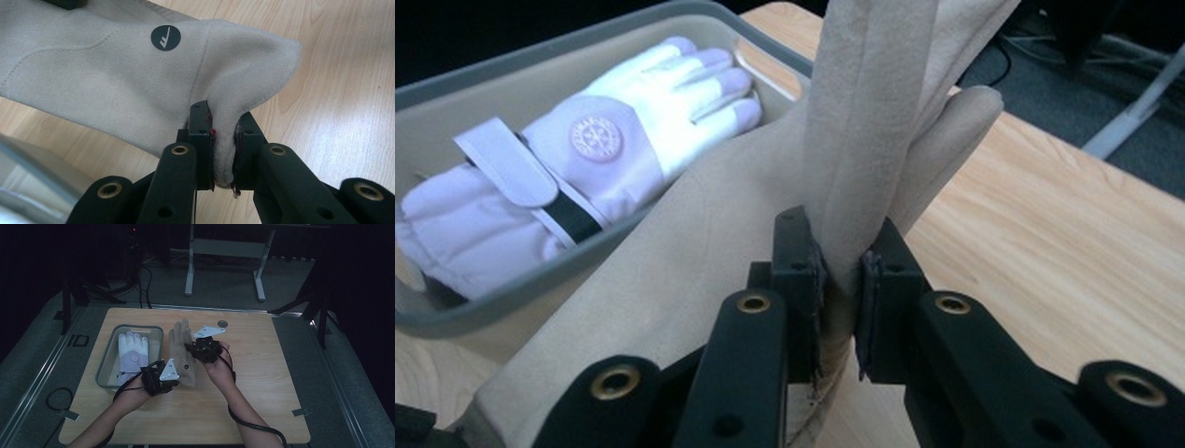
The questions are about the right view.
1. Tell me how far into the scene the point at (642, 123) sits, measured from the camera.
approximately 26.7 centimeters
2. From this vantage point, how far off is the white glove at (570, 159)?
approximately 24.3 centimeters
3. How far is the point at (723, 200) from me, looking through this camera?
approximately 11.3 centimeters
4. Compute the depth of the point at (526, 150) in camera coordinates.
approximately 23.7 centimeters
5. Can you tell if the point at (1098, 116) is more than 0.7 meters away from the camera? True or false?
true
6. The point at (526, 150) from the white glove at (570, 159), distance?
approximately 2.5 centimeters
